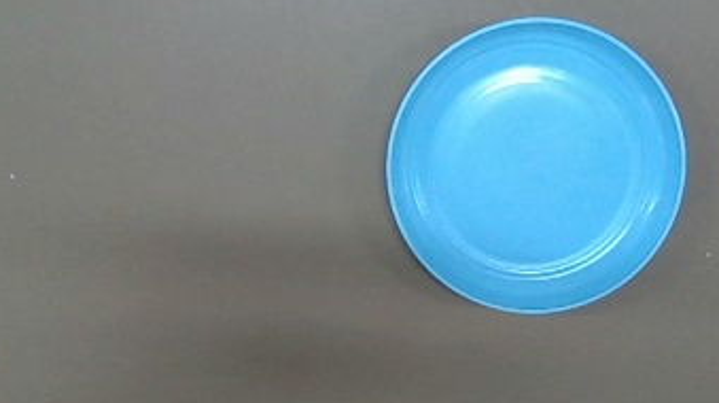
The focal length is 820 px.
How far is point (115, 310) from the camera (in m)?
0.582
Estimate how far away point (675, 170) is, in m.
0.543
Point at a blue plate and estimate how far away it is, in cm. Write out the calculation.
Position in the image: (535, 147)
Edge pixels: (387, 166), (684, 166)
Size in pixels = 684 − 387 = 297 px
True size ≈ 19.6 cm
Distance from the camera = focal length × true size ÷ size in pixels = 820 × 19.6 ÷ 297 = 54.1 cm
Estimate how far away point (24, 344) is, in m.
0.586
